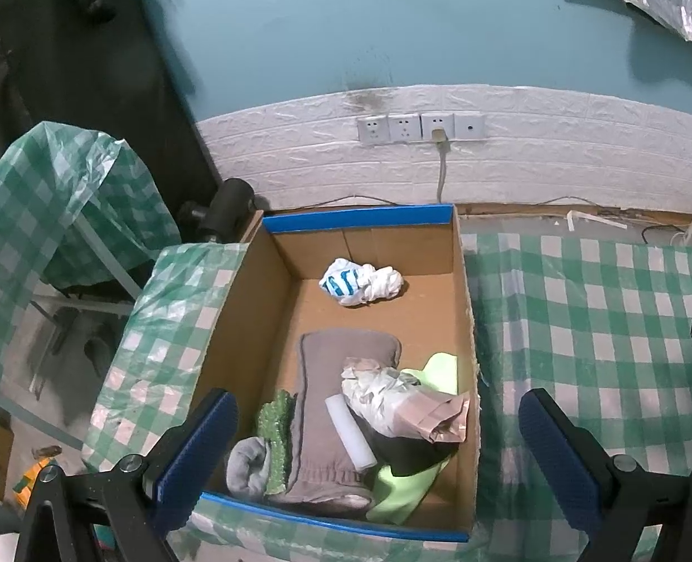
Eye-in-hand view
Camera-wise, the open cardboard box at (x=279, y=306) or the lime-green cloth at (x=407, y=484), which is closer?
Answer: the lime-green cloth
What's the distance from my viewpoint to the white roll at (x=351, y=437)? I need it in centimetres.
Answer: That's 25.5 cm.
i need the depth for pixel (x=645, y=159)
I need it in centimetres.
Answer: 67.0 cm from the camera.
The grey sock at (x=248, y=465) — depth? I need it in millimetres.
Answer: I'd say 265 mm.
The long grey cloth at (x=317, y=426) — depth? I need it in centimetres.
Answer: Maybe 28.7 cm.
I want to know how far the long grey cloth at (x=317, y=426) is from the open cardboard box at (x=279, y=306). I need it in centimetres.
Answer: Close to 18.4 cm.
